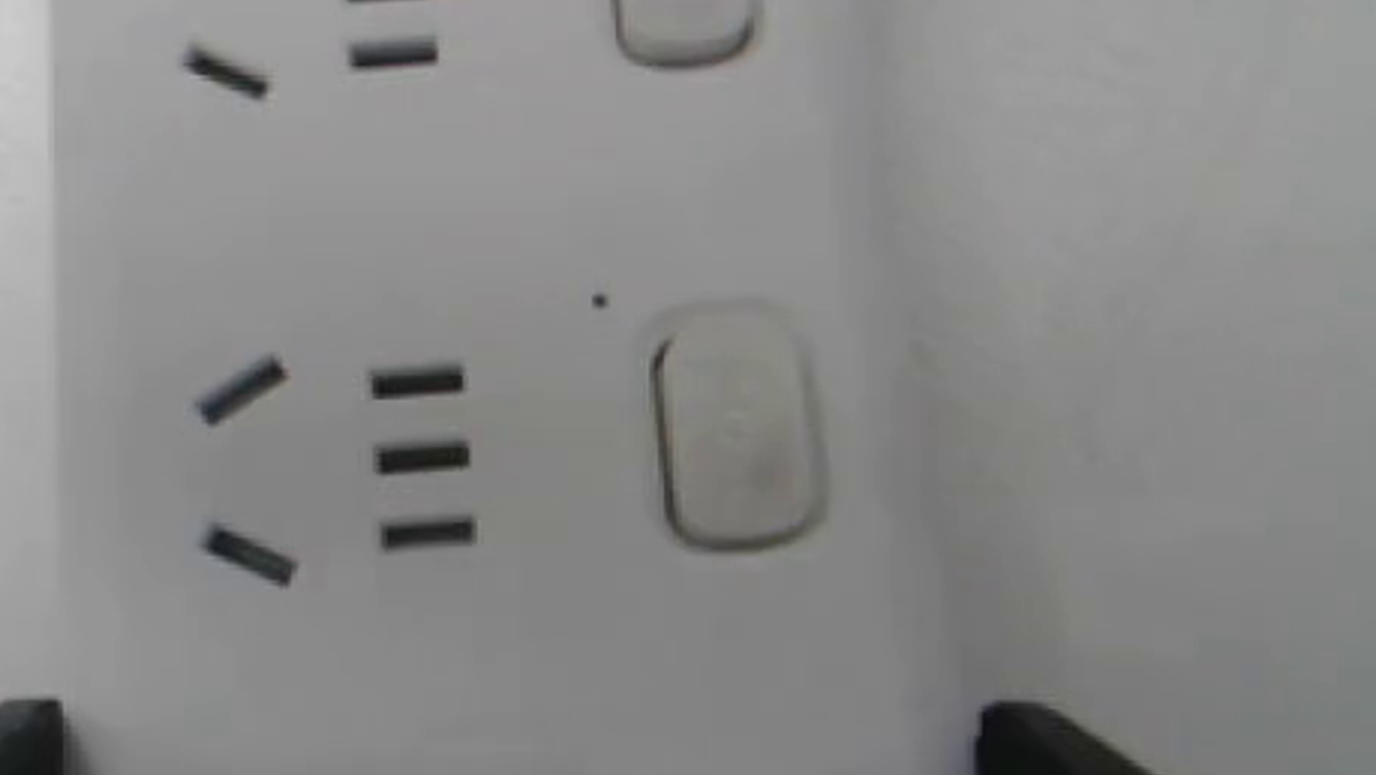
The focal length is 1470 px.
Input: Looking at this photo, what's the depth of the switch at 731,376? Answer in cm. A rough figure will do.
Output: About 11 centimetres from the camera.
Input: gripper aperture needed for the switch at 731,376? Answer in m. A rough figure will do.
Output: Maybe 0.01 metres.
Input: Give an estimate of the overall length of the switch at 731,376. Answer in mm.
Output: around 18 millimetres
